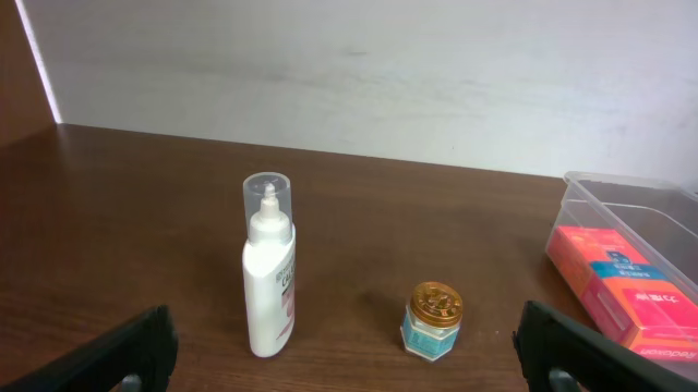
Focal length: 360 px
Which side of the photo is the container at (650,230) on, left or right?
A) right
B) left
A)

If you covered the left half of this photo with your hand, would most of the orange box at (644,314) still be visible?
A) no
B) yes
B)

